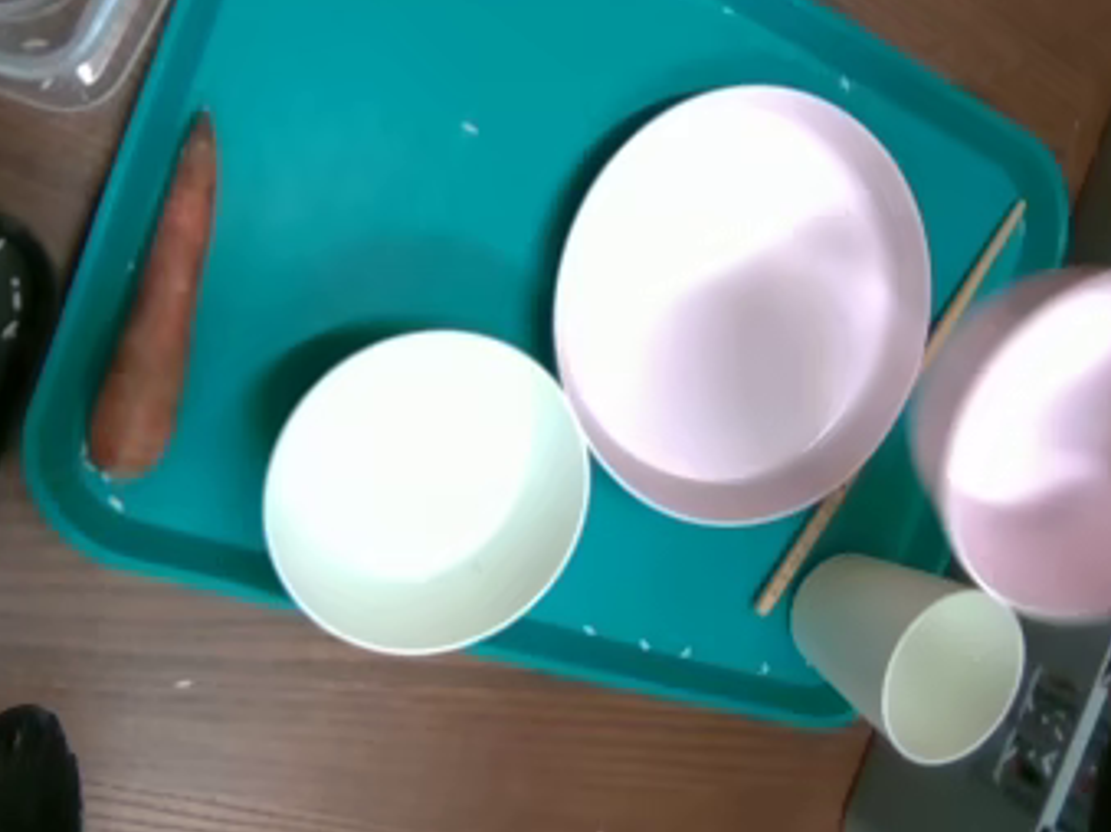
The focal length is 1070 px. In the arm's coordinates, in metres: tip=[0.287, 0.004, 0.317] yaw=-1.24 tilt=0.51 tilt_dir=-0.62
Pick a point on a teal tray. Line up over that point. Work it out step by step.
Teal tray: pixel (457, 8)
Spot straight below the gripper: (215, 343)
Error right in the image ≈ 0.092 m
Error up in the image ≈ 0.124 m
Image right, in the arm's axes = (cos(yaw), sin(yaw)) = (cos(-1.24), sin(-1.24)) = (0.325, -0.946)
Image up, in the arm's axes = (-sin(yaw), cos(yaw)) = (0.946, 0.325)
Move = error right × image right + error up × image up = 0.092 × (0.325, -0.946) + 0.124 × (0.946, 0.325) = (0.147, -0.047) m
New position = tip + move = (0.287, 0.004) + (0.147, -0.047) = (0.434, -0.043) m
Distance to move = √(0.147² + (-0.047)²) = 0.154 m
Lined up already (within 0.02 m)? 0.154 ≥ 0.02, so no
